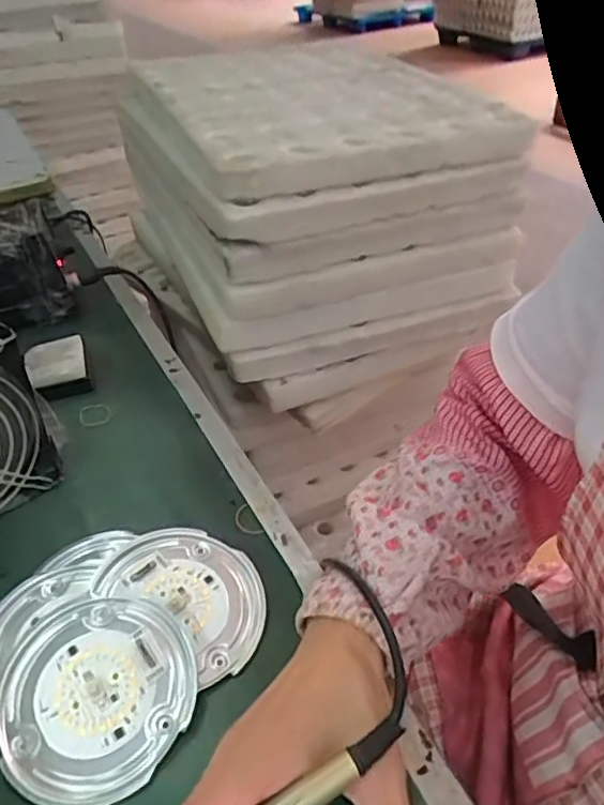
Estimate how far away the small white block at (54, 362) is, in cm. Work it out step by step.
Edge pixels: (26, 375), (87, 360)
Physical size: about 5.7 cm
Size in the image = sqrt((87 - 26)^2 + (375 - 360)^2) = 63 px
Focal length: about 630 px
Depth = focal length * physical size / size in the image = 630 * 5.7 / 63 = 57.0 cm
